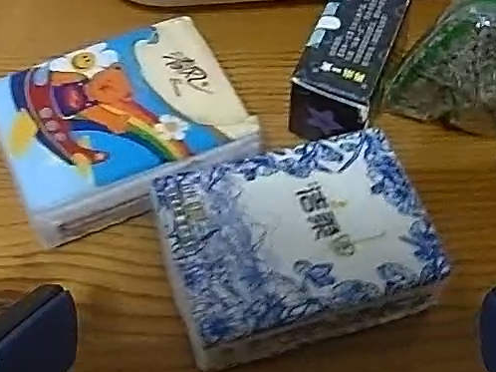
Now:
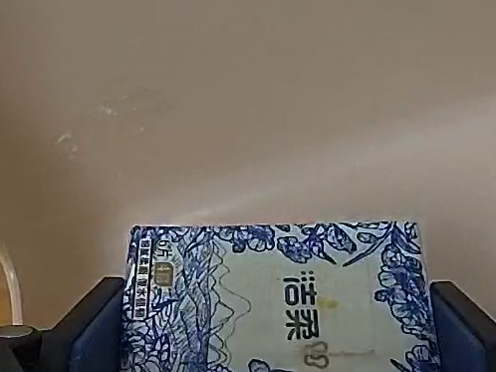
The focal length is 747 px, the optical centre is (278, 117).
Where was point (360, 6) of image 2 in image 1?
out of view
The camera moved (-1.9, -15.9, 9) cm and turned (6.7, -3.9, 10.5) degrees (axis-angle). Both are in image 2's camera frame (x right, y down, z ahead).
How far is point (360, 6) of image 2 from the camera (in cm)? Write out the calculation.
Same point in image 1: out of view, so can't triangulate
Estimated depth ≈ 25.3 cm
